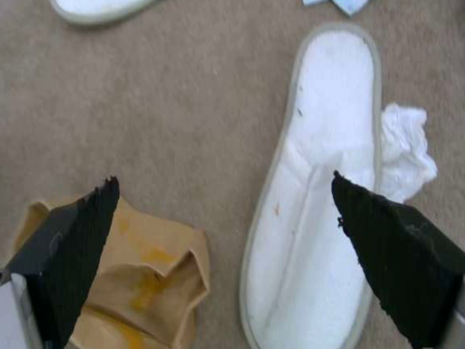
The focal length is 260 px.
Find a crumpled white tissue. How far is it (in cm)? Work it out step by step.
Position in the image: (406, 151)
Edges: (382, 152), (427, 153)
Size in pixels = sqrt((427 - 382)**2 + (153 - 152)**2) = 45 px
Actual size ~ 4.1 cm
Distance from the camera = focal length * actual size / size in pixels = 260 * 4.1 / 45 = 23.7 cm
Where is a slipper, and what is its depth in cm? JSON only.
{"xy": [313, 210], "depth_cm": 22.7}
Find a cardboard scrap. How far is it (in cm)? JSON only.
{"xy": [135, 286], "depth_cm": 25.7}
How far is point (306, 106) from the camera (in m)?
0.26
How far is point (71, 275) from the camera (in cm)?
8.1
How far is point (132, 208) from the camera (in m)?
0.29
